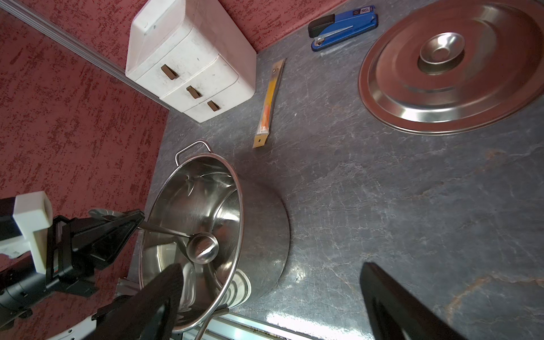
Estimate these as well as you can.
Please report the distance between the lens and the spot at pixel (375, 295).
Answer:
About 8.3 centimetres
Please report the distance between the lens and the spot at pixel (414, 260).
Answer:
About 28.1 centimetres
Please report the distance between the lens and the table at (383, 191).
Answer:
About 32.9 centimetres
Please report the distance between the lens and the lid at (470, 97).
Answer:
About 29.2 centimetres
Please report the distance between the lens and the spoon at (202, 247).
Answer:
About 43.0 centimetres
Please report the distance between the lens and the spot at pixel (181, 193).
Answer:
About 43.2 centimetres
